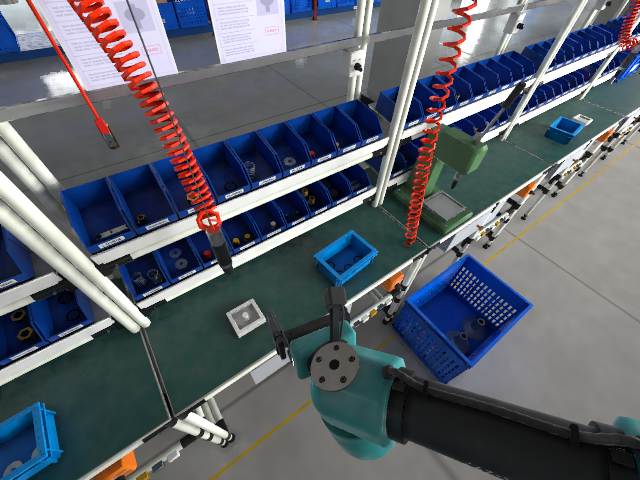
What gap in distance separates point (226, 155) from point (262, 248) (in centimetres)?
33.9

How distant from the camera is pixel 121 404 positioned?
30.98 inches

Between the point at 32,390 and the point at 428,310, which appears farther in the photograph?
the point at 428,310

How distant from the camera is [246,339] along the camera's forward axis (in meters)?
0.913

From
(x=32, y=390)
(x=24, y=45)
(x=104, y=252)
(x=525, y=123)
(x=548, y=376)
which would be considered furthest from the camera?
(x=24, y=45)

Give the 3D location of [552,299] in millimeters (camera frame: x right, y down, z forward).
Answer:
(1537, 393, 1897)

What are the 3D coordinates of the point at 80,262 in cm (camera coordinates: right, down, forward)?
(-54.3, 5.1, 65.0)

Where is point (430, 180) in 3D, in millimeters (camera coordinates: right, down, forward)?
(481, -259, 1250)

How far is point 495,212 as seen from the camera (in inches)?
59.47

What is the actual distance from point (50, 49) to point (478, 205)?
5.713 metres

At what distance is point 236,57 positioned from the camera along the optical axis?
30.96 inches

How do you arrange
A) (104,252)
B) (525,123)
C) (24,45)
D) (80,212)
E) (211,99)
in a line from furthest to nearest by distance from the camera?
(24,45), (211,99), (525,123), (80,212), (104,252)

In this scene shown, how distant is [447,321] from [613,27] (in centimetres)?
224.1

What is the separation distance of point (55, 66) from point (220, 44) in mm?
4987

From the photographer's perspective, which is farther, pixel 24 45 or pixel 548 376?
pixel 24 45

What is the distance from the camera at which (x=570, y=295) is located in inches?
75.65

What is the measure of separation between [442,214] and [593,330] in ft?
4.709

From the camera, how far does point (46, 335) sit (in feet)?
2.455

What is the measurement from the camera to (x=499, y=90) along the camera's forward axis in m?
1.324

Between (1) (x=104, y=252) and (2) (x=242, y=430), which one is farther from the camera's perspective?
(2) (x=242, y=430)

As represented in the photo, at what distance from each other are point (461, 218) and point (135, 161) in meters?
2.796

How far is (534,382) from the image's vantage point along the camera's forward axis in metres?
1.563

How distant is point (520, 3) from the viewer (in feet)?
4.558
